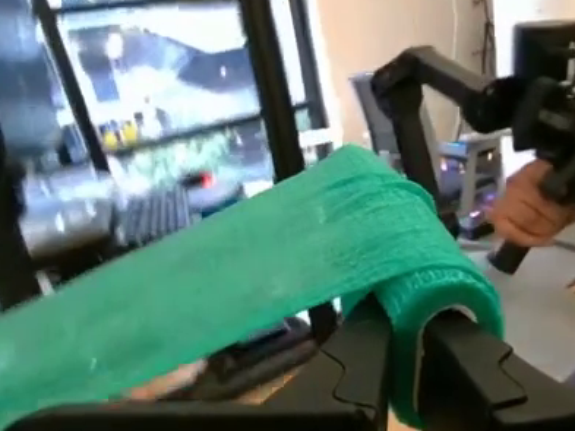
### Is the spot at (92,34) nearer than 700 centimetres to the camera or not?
yes

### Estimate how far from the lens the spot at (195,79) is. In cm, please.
359.4

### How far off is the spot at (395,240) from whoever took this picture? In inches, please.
4.0

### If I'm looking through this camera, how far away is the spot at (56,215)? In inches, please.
43.1

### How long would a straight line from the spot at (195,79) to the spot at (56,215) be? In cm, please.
269.3

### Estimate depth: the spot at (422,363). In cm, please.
8.3

